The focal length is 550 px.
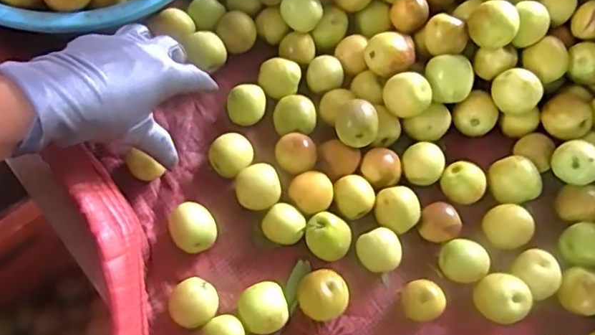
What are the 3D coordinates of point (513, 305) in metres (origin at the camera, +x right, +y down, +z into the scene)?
(0.150, 0.097, 0.409)

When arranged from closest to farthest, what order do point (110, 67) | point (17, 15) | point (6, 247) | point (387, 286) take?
point (110, 67), point (17, 15), point (387, 286), point (6, 247)

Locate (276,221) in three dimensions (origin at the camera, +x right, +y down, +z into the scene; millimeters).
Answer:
(-17, 40, 412)

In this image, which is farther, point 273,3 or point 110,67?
point 273,3

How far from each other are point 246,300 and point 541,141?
0.270 metres

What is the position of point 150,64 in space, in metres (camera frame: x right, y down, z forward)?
(-0.095, -0.066, 0.347)

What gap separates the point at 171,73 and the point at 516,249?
28.9cm

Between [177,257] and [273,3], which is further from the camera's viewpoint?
[273,3]

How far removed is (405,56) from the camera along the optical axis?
1.455ft

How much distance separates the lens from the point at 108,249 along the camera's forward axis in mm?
340

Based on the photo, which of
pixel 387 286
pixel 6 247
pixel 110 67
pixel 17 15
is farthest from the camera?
pixel 6 247

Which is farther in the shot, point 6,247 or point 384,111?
point 6,247

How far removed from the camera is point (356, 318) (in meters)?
0.420

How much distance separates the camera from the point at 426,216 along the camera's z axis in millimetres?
435

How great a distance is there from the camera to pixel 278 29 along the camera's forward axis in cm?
47.5

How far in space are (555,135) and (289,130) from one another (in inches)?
8.34

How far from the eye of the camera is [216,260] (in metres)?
0.417

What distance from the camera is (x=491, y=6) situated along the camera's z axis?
1.434 ft

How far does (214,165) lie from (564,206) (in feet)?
0.906

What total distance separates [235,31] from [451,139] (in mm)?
204

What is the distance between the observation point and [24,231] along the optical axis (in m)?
0.508

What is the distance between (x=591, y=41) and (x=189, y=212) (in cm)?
35.3

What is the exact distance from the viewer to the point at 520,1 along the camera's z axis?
467 millimetres
